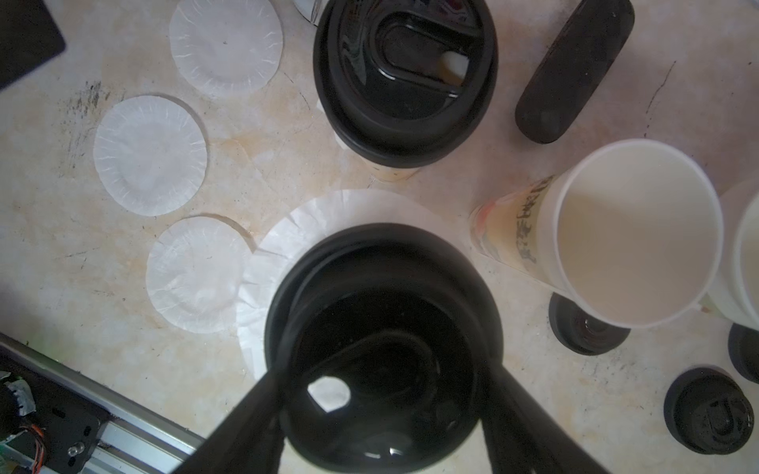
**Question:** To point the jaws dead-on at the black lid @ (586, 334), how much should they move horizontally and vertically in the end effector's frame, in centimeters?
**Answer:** right: 22.1 centimeters, down: 13.4 centimeters

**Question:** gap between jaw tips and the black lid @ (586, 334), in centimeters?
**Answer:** 30.0 centimeters

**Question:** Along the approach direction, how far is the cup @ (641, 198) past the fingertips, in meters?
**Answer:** 0.087 meters

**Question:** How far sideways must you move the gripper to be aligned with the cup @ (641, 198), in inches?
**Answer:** right: 6.0 inches

